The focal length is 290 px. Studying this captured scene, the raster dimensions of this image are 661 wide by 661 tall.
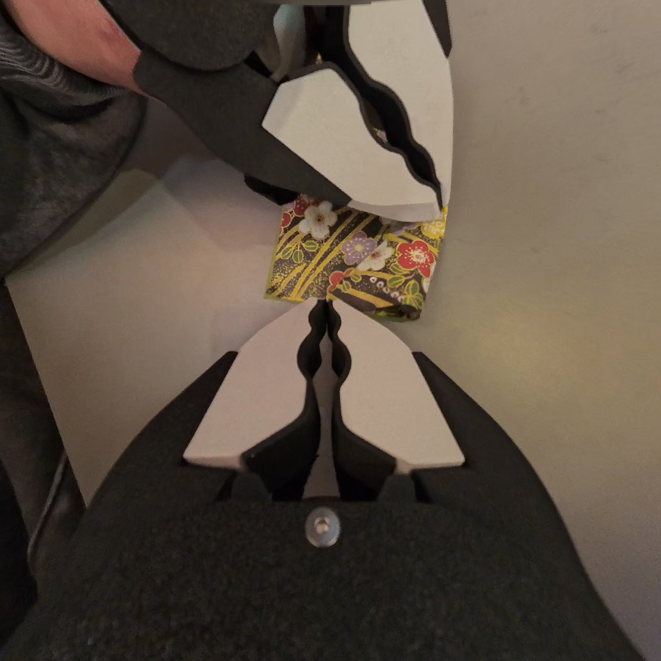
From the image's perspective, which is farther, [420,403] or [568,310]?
[568,310]

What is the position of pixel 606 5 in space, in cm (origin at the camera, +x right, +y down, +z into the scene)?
(13.2, -15.6, 13.9)

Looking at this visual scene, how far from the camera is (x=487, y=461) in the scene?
6.5 cm

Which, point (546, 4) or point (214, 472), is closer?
point (214, 472)

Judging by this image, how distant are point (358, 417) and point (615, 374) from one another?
13.2 cm

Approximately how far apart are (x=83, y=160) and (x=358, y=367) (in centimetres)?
21.8

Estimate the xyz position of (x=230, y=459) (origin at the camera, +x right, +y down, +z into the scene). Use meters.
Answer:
(-0.022, 0.028, 0.063)

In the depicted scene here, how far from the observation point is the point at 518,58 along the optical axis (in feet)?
0.47

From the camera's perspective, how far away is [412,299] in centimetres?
13.3

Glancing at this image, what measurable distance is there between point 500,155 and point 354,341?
0.419 feet

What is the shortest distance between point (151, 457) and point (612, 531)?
0.18 meters

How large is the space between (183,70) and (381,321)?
119 mm

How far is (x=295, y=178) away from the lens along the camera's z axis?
0.10 meters

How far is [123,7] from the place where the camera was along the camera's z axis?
6.4 centimetres

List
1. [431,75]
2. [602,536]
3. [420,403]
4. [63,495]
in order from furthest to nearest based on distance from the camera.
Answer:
[63,495] > [602,536] > [431,75] > [420,403]

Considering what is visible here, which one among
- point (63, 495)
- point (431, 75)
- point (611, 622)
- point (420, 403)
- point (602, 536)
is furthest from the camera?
point (63, 495)

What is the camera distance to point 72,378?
18.4 centimetres

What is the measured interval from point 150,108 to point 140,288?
4.74 inches

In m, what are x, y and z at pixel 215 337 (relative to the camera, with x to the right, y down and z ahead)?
(-0.067, 0.004, 0.167)

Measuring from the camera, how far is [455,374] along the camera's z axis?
5.61 inches

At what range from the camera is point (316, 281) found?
15.5 centimetres

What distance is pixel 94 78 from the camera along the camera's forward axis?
129mm

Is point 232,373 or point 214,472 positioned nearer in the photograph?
point 214,472
